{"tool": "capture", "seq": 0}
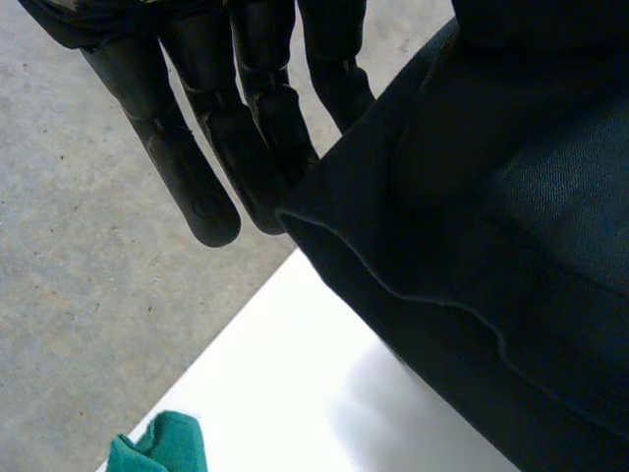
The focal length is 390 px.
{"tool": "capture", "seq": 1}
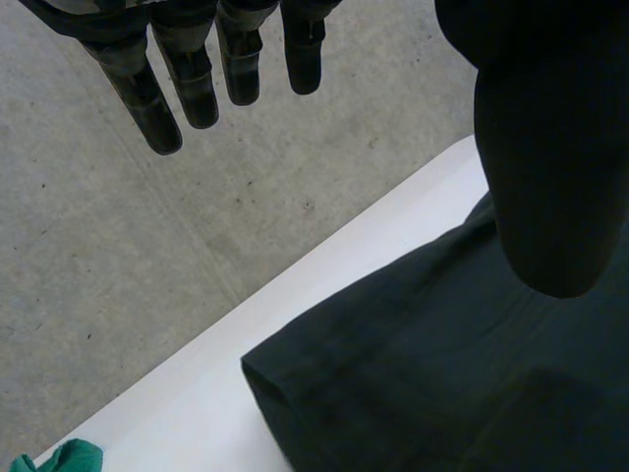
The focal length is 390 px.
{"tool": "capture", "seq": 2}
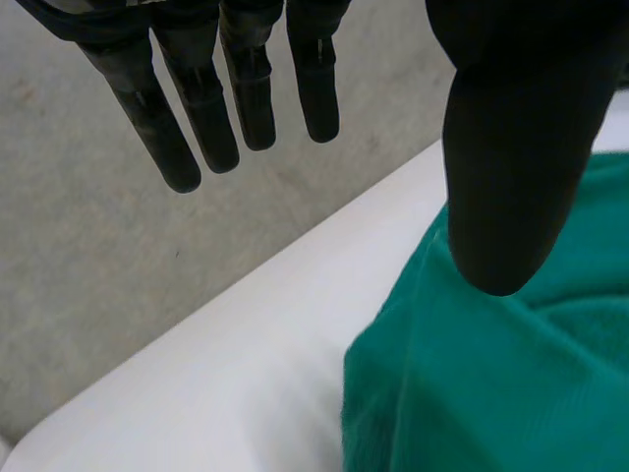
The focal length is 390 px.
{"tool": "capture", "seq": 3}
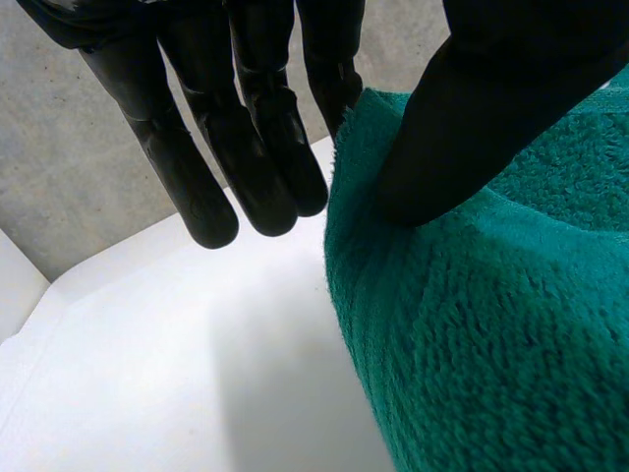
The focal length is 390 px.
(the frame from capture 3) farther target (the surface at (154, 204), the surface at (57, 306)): surface at (154, 204)
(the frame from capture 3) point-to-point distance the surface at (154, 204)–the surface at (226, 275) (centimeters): 31.5
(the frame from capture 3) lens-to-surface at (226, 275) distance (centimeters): 34.1
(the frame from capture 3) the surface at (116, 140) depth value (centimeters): 54.5
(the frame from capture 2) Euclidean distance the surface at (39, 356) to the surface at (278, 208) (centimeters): 44.4
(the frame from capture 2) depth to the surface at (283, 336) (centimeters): 43.0
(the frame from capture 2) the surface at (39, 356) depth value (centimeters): 58.5
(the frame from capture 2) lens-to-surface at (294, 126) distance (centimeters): 69.9
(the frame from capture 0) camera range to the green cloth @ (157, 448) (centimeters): 39.0
